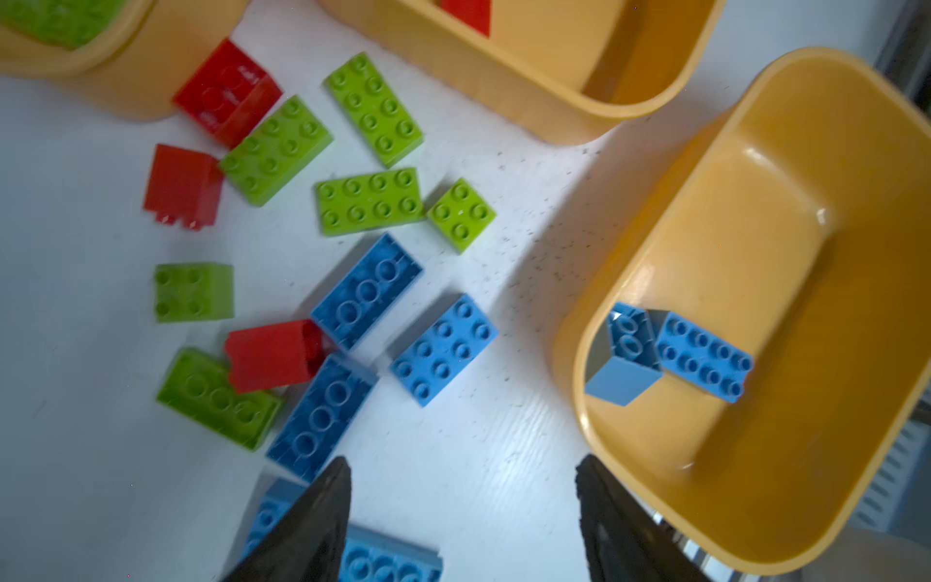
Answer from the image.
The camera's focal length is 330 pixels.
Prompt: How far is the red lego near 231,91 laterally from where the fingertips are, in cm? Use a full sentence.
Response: The side-to-side move that centers the gripper on the red lego near 231,91 is 13.4 cm left.

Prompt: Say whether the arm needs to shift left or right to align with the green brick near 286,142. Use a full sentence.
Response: To grasp the green brick near 286,142, the jaws have to slide left.

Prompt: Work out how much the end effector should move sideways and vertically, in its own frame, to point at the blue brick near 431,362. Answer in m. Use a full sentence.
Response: The alignment correction needed for the blue brick near 431,362 in the gripper's own frame is 0.017 m left and 0.040 m down.

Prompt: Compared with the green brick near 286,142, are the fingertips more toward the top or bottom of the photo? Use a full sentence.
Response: The fingertips are closer to the bottom edge than the green brick near 286,142.

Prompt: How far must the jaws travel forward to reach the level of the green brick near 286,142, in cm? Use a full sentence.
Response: Looking down the gripper's axis, the fingertips are behind the green brick near 286,142 by 15.5 cm.

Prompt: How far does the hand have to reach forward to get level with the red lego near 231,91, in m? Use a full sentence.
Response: Only counting the approach direction, the red lego near 231,91 is forward of the fingertip plane by 0.160 m.

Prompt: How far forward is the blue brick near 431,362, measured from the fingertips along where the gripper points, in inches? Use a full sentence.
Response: Ignoring sideways offset, the blue brick near 431,362 is ahead of the fingertips along the gripper's pointing direction by 3.7 in.

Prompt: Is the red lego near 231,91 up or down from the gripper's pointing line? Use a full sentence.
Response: For pointing at the red lego near 231,91, the required vertical shift in the gripper's own frame is up.

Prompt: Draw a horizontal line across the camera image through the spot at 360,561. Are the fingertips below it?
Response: No.

